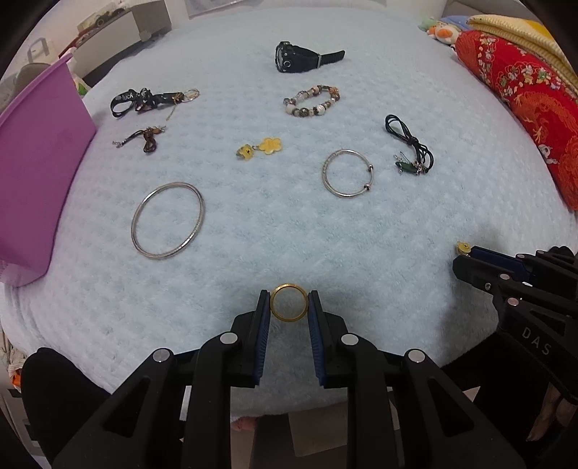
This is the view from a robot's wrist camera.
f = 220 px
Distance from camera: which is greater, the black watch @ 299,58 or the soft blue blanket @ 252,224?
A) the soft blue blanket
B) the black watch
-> B)
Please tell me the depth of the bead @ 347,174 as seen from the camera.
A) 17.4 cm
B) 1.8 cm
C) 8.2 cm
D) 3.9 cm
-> A)
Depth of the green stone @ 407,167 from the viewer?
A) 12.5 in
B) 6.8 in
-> B)
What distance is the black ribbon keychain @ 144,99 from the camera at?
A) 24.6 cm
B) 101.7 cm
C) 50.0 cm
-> A)
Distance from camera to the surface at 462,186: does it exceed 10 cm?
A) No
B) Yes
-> B)
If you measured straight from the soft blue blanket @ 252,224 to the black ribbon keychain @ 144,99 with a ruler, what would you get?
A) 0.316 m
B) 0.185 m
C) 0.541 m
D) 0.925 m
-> A)
